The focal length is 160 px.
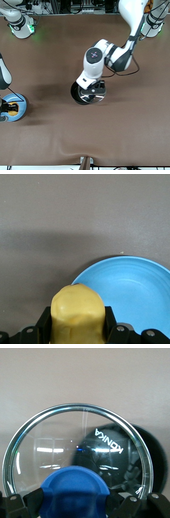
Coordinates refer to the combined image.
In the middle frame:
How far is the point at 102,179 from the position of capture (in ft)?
0.810

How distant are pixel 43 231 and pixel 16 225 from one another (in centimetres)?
4.6

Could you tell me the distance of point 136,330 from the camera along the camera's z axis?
0.260 meters

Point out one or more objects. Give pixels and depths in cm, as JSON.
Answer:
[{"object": "potato", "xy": [76, 320], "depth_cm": 12.2}, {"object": "plate", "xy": [147, 296], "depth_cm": 25.4}]

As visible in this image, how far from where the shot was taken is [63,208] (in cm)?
25.8

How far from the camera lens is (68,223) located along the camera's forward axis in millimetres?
260

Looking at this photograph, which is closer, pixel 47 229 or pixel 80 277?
pixel 80 277

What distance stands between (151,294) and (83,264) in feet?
0.380

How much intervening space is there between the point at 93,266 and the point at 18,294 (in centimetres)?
14.3

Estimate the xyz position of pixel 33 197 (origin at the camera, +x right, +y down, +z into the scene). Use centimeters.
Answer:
(-8.2, -9.8, 26.1)

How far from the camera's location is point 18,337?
0.114 metres

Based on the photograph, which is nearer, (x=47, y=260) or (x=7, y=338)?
(x=7, y=338)

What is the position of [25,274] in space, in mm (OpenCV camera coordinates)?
(-99, 25, 278)

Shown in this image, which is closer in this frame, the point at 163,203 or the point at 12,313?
the point at 163,203

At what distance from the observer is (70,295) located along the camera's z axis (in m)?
0.133

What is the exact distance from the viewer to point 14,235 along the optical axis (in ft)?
0.892

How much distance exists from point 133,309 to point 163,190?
0.188m

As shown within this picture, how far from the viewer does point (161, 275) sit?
0.789 ft
